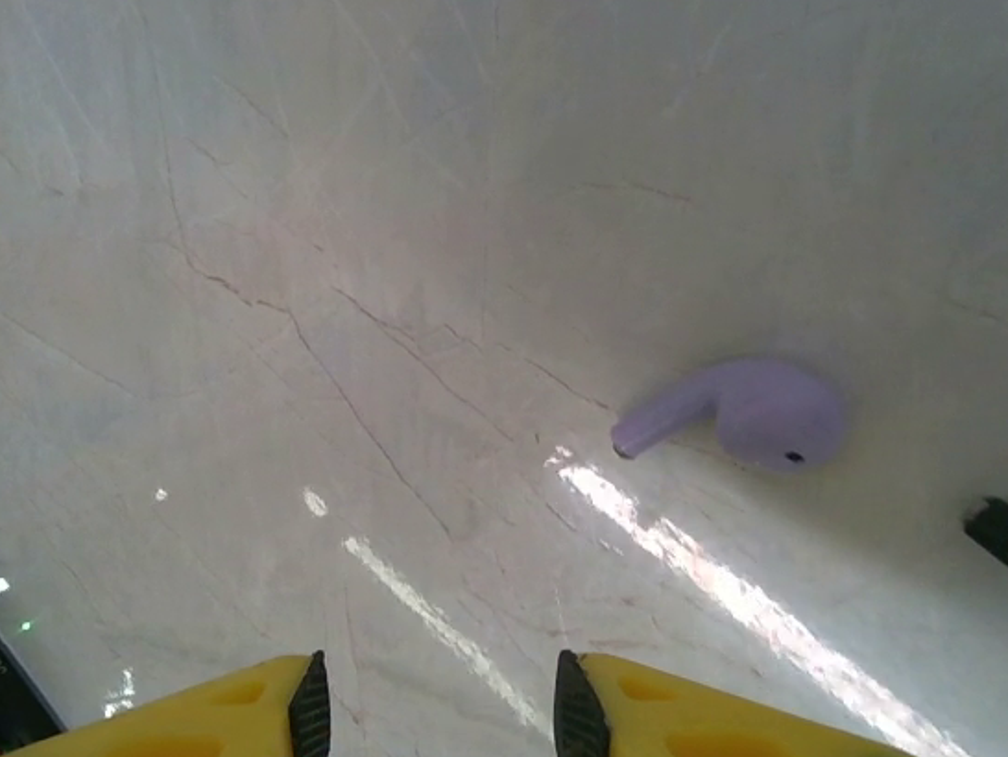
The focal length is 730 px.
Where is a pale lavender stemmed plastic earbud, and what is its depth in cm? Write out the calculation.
Pixel: (780, 416)
Opposite edges: (647, 403), (846, 421)
Apparent size = sqrt((846 - 647)^2 + (421 - 403)^2) = 200 px
Physical size: about 2.8 cm
Distance from the camera = focal length * physical size / apparent size = 730 * 2.8 / 200 = 10.2 cm
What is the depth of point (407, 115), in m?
0.130
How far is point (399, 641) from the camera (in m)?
0.166
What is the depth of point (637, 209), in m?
0.110
